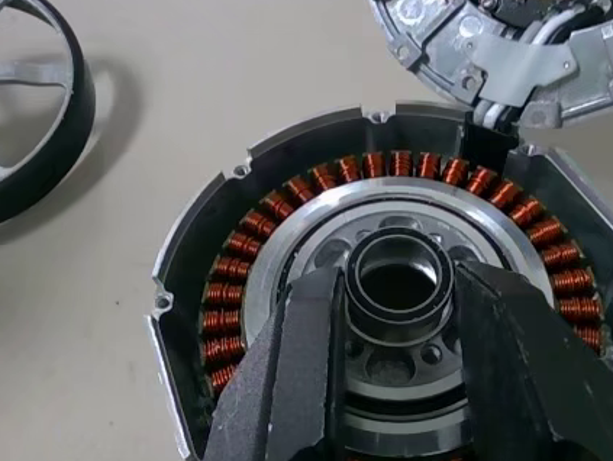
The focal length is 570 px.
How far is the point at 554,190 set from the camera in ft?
0.377

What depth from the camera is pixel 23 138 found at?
179mm

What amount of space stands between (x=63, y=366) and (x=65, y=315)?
0.046 feet

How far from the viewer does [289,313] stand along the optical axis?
0.272 feet

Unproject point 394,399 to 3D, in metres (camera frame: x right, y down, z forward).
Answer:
(0.015, 0.028, 0.093)

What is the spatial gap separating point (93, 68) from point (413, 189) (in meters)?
0.137

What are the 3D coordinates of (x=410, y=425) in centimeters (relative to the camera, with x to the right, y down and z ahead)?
(1.7, 3.1, 9.1)

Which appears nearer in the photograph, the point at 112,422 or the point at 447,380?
the point at 447,380

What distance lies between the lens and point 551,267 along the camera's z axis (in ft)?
0.344

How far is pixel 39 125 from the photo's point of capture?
18.2 centimetres

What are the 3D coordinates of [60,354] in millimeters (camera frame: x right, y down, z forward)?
(-61, 30, 143)

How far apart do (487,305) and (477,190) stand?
0.138 feet

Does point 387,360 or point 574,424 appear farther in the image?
point 387,360

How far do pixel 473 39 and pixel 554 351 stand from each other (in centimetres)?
7.7

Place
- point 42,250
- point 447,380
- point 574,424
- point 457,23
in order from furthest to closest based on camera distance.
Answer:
1. point 42,250
2. point 457,23
3. point 447,380
4. point 574,424

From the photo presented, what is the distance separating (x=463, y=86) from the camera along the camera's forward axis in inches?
4.93

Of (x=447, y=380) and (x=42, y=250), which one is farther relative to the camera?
(x=42, y=250)

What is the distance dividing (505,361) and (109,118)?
156mm

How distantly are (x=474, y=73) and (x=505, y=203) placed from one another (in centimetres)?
3.0

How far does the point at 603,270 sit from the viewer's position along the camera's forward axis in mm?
109

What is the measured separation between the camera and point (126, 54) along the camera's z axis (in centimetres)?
20.6

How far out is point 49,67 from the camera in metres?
0.180

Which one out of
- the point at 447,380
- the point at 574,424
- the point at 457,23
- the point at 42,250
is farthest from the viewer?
the point at 42,250
